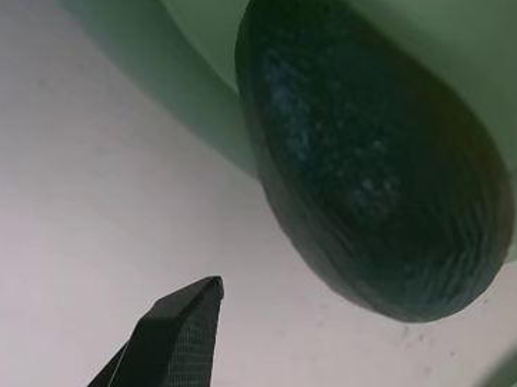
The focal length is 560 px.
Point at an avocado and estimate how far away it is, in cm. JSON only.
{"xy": [372, 204], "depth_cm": 13.6}
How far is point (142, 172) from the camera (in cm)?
17.6
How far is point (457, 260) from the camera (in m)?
0.142
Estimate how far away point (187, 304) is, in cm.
10.7
